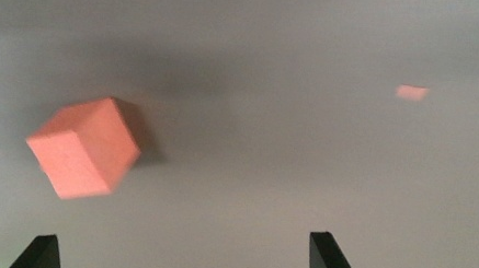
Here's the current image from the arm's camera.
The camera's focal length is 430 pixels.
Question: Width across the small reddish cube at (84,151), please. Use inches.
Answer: 3.1

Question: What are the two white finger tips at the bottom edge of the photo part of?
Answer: The finger tips are black, not white, and they look like part of the gripper.

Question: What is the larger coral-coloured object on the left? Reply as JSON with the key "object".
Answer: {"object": "cube"}

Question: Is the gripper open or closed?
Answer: Open

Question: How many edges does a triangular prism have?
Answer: Nine edges

